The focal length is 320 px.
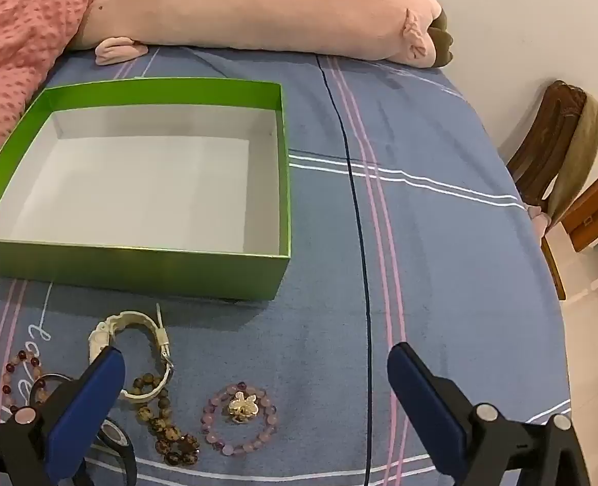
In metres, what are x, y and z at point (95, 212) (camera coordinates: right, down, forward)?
(-0.190, -0.031, 0.252)

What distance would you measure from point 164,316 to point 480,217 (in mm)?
387

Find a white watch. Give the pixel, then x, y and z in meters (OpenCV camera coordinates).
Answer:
(129, 329), at (-0.131, 0.067, 0.214)

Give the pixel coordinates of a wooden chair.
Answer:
(555, 149)

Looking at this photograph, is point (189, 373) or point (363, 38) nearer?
point (189, 373)

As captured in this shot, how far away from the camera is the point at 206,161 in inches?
12.14

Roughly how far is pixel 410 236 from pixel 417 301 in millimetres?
73

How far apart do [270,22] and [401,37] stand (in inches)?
8.85

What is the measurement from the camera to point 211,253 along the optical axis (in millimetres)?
178

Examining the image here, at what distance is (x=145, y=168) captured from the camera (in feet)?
0.948

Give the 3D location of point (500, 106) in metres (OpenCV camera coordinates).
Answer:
(0.690, -0.458, 0.826)

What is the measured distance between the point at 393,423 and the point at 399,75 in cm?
57.1

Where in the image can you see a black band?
[109, 466]

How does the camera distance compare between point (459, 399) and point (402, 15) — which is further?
point (402, 15)

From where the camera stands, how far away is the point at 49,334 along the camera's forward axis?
0.625 ft

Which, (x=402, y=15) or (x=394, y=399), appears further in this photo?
(x=402, y=15)

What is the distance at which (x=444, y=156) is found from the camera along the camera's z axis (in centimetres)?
41.6

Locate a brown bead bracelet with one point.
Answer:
[170,431]

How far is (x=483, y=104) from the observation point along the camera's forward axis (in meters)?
0.832

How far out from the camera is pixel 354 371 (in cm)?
24.1

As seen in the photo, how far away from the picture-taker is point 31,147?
0.233 m

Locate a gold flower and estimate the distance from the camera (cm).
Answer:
(240, 418), 19.7 cm

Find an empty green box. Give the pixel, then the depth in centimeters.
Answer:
(119, 266), 18.8 centimeters
